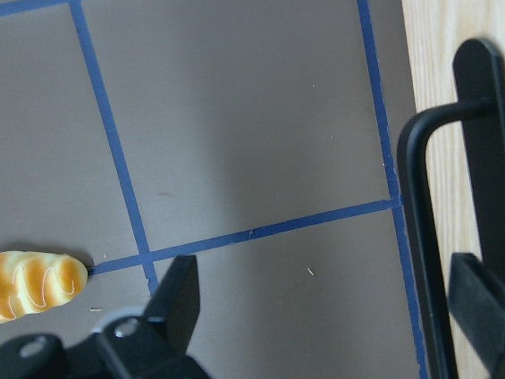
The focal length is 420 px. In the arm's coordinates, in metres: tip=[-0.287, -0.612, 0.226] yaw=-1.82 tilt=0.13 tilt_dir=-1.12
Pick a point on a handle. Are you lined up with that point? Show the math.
Handle: pixel (425, 217)
Spot straight below the gripper: (287, 174)
Offset right in the picture: about 0.033 m
Offset up in the picture: about 0.022 m, after correcting for the viewing angle (in raw pixels, the point is below the landing spot)
Picture right, in the arm's axes = (cos(yaw), sin(yaw)) = (cos(-1.82), sin(-1.82)) = (-0.247, -0.969)
Picture up, in the arm's axes = (-sin(yaw), cos(yaw)) = (0.969, -0.247)
Move = offset right * picture right + offset up * picture up = 0.033 * (-0.247, -0.969) + 0.022 * (0.969, -0.247) = (0.013, -0.037) m
New position = tip + move = (-0.287, -0.612) + (0.013, -0.037) = (-0.274, -0.649) m
Distance to move = sqrt(0.013^2 + (-0.037)^2) = 0.039 m
Lined up (within 0.02 m)? 0.039 >= 0.02, so no
